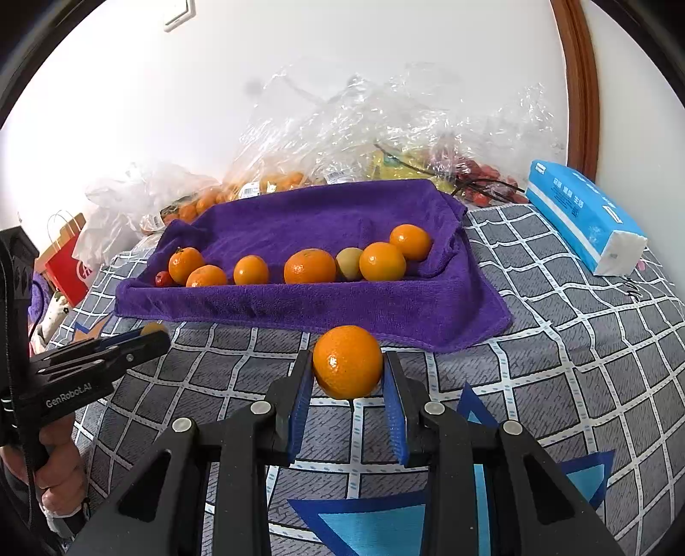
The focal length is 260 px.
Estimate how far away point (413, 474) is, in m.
0.102
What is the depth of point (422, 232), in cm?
21.2
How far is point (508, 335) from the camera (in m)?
0.147
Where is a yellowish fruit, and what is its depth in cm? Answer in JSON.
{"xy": [350, 263], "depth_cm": 20.7}
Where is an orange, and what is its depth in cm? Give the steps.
Position in the image: (347, 362)
Edges: (347, 325), (347, 400)
Size in pixels = 400 - 325 = 75 px
Physical size ≈ 3.2 cm
Distance from the camera = focal length * physical size / size in pixels = 260 * 3.2 / 75 = 11.1 cm
